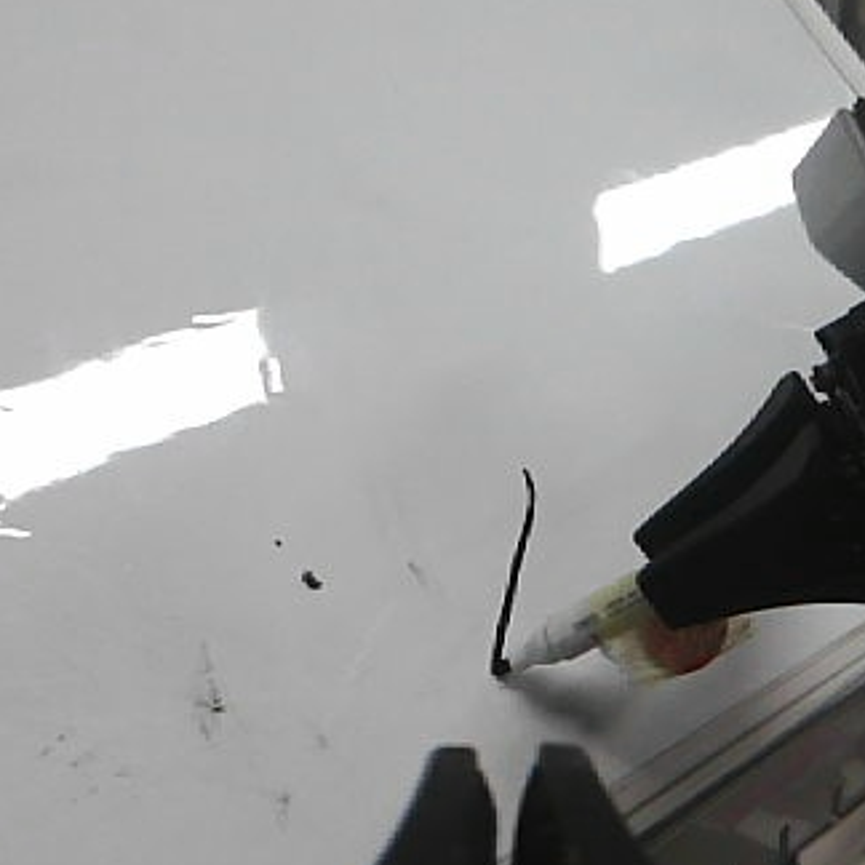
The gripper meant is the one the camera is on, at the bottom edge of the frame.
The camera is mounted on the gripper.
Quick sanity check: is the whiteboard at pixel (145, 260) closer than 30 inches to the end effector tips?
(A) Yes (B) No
A

